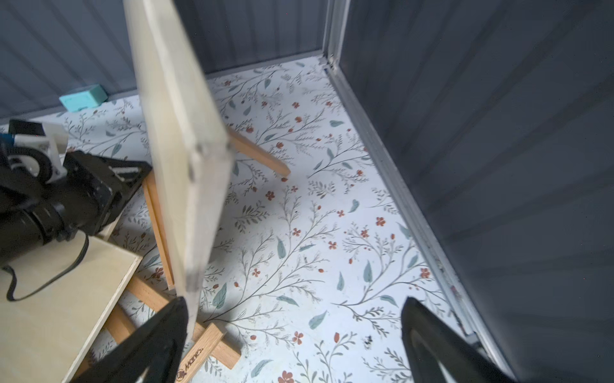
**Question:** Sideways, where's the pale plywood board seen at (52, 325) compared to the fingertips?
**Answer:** 287 millimeters to the left

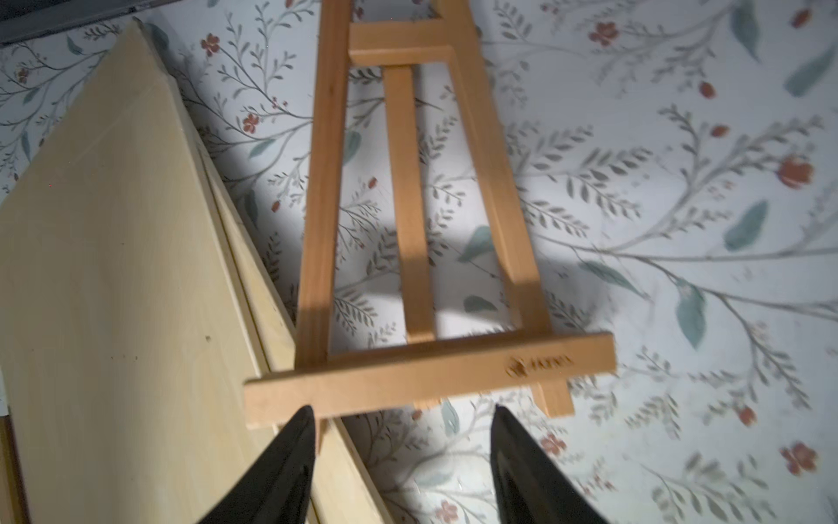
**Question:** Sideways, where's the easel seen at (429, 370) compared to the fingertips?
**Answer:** 11 millimeters to the right

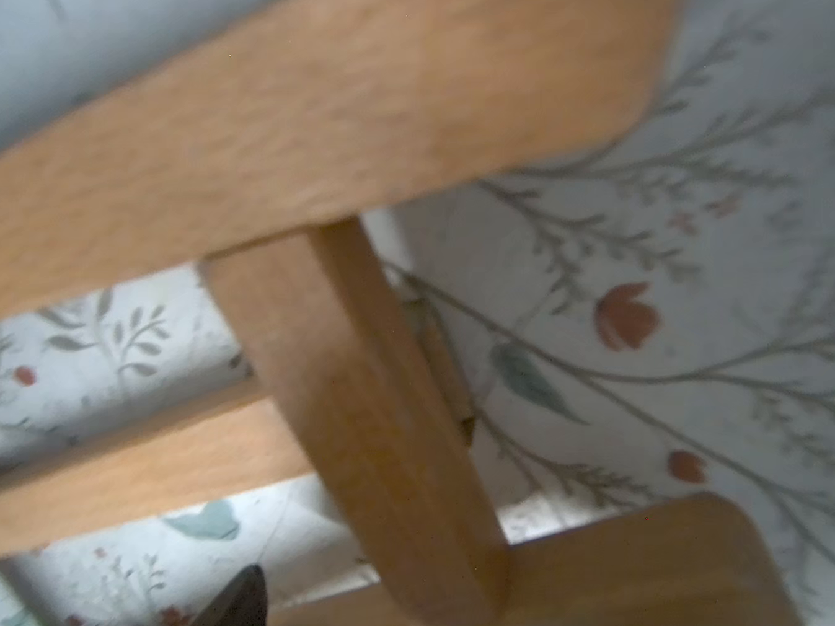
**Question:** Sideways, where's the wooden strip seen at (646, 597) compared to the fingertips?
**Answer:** 29 millimeters to the right

